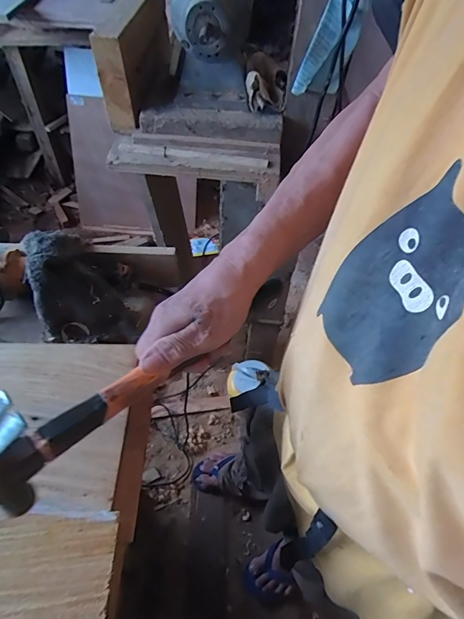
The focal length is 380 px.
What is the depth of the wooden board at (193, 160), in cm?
67.5
